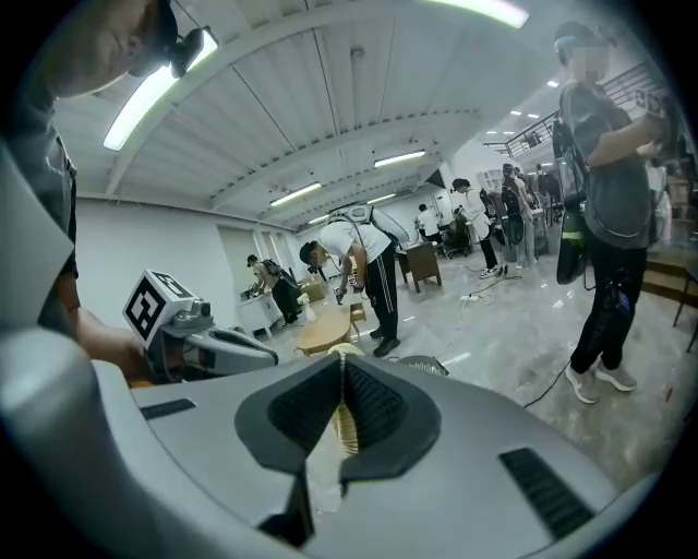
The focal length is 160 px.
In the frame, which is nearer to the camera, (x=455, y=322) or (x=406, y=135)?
(x=455, y=322)

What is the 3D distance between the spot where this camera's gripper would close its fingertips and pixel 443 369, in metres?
1.00

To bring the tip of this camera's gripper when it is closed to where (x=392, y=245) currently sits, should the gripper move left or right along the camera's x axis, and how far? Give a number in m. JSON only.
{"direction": "right", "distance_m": 0.411}

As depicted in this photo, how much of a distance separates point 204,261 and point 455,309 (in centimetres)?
386.4

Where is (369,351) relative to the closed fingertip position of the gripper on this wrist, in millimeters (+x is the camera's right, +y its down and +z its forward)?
(248, 743, 1514)

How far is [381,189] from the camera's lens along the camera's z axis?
478.6cm

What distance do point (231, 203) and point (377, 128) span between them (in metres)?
3.25

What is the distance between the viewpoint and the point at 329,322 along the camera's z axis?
5.065ft

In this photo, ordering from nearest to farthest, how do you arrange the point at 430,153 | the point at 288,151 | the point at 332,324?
the point at 332,324 < the point at 288,151 < the point at 430,153

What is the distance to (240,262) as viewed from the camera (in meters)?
3.39

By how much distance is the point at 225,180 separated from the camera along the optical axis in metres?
2.26

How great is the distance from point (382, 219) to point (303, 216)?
4.15m

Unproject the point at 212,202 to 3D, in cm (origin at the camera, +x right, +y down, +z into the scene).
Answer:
(-256.5, -137.9, 251.8)

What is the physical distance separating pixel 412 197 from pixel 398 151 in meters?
1.81

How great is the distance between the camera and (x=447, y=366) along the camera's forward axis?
3.445ft

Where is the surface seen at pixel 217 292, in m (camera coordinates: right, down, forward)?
(-2.287, 0.315, 2.515)

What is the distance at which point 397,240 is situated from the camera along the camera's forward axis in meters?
1.42

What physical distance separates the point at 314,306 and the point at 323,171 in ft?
10.14

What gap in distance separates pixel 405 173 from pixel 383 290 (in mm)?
4613

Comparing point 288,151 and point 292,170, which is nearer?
point 288,151

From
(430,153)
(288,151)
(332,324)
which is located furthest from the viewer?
(430,153)

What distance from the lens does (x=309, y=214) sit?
4960mm

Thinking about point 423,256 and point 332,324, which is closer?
point 332,324

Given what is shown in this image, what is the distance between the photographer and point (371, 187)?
15.522ft

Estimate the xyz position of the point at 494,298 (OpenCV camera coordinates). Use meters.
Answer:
(1.710, 0.278, 1.520)

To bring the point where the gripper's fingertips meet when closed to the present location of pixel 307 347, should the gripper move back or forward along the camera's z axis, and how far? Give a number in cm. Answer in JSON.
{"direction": "forward", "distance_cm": 110.8}

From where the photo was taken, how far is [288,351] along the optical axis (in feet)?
7.16
